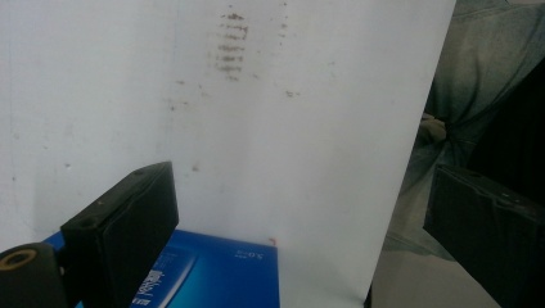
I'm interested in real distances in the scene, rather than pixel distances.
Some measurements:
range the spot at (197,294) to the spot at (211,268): 4.0 cm
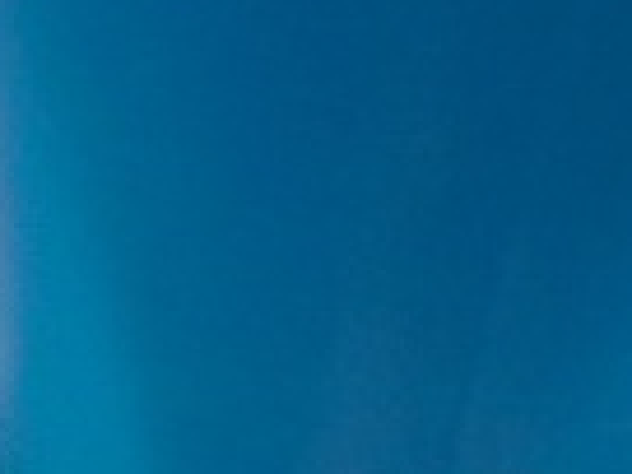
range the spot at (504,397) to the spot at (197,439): 1.7 cm
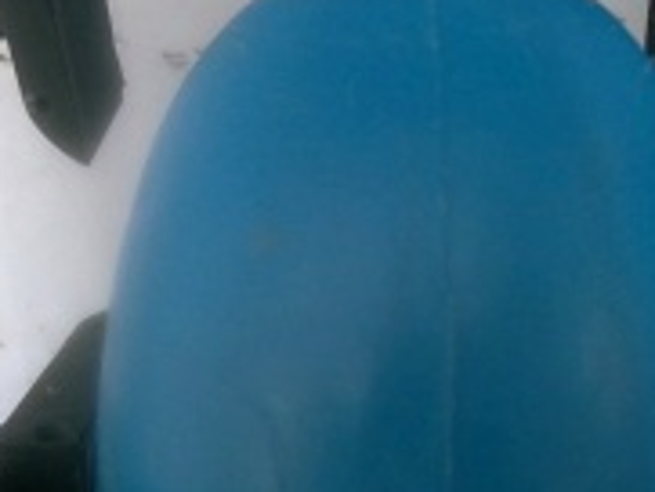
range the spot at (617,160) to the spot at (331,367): 3.3 cm
